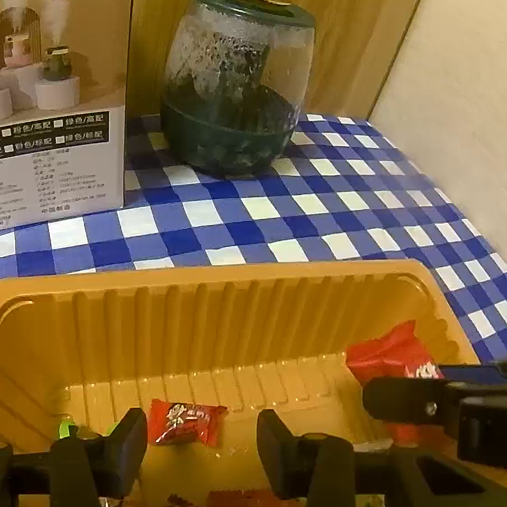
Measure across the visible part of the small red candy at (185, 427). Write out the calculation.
True span ~ 2.3 cm
Edge pixels: (184, 444), (188, 403)
Apparent span = sqrt((188 - 184)**2 + (444 - 403)**2) = 41 px
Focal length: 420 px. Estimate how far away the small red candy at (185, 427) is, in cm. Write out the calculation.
Distance from the camera = focal length * true span / apparent span = 420 * 2.3 / 41 = 23.6 cm
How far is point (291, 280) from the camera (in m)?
0.228
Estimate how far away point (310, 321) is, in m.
0.254
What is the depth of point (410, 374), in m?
0.170
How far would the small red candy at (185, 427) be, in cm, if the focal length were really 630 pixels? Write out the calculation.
Distance from the camera = focal length * true span / apparent span = 630 * 2.3 / 41 = 35.3 cm
